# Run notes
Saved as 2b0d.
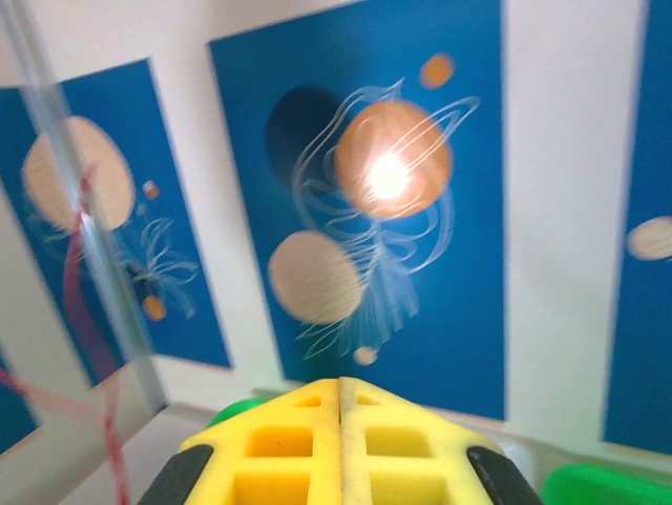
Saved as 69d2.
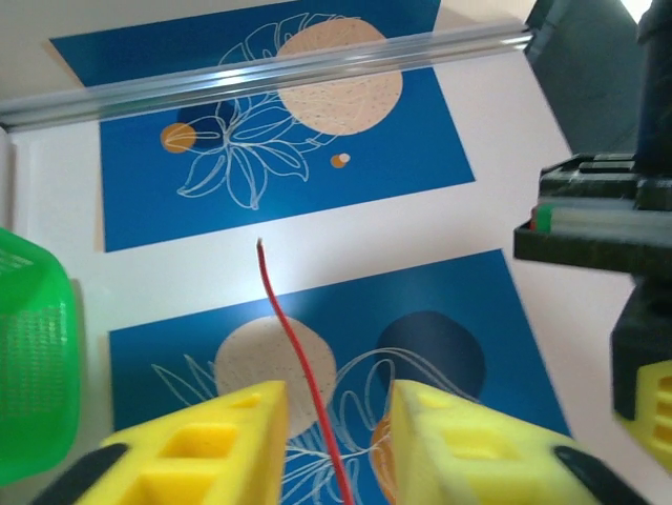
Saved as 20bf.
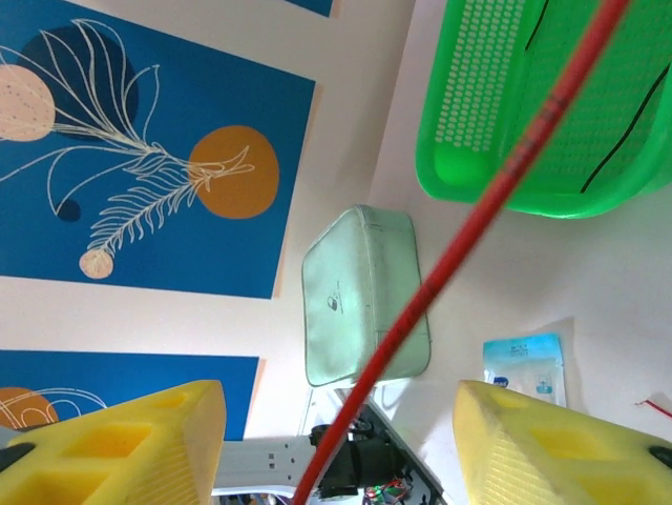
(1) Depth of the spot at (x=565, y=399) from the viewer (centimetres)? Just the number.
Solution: 37.3
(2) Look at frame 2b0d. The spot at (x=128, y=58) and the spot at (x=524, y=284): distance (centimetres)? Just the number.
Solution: 71.8
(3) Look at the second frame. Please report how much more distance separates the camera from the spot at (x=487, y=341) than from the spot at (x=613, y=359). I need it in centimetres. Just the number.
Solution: 50.0
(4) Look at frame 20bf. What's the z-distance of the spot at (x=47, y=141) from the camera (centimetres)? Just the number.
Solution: 61.1
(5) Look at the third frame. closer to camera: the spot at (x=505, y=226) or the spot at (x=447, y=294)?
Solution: spot at (x=505, y=226)
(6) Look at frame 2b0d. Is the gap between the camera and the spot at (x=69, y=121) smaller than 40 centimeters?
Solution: No
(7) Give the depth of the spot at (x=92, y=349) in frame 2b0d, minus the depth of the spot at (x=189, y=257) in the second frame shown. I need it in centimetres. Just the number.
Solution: 25.2
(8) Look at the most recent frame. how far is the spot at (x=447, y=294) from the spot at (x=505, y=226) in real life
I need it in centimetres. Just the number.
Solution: 12.0
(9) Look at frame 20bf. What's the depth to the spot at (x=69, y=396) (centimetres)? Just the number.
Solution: 71.6
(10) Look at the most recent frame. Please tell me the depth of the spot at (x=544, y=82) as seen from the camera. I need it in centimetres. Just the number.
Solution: 43.9
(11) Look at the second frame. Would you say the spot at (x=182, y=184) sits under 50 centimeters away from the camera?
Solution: No
